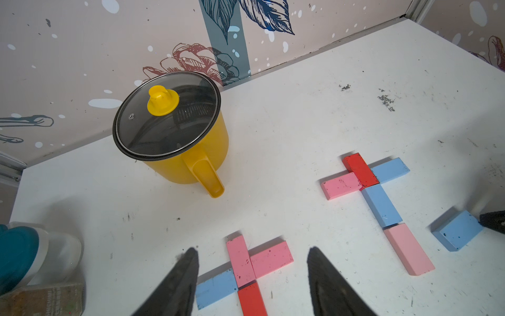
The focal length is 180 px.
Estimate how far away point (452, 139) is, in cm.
34.4
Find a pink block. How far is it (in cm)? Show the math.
Position in the image: (416, 261)
Edges: (398, 256), (418, 243)
Size in pixels = √((418 - 398)² + (256 - 243)²) = 24 px
True size ≈ 3.4 cm
Distance from the camera = focal length · true size / size in pixels = 180 · 3.4 / 24 = 25.5 cm
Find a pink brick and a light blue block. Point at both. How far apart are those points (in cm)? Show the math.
Pink brick: at (344, 184), depth ≈ 30.8 cm
Light blue block: at (392, 169), depth ≈ 31.3 cm
Offset in the image plane ≈ 9.0 cm
Depth offset = 31.3 - 30.8 = 0.5 cm
Total distance = √(offset in the image plane² + depth offset²) = √(9.0² + 0.5²) = 9.0 cm
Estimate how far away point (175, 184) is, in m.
0.355
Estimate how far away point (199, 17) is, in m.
0.374
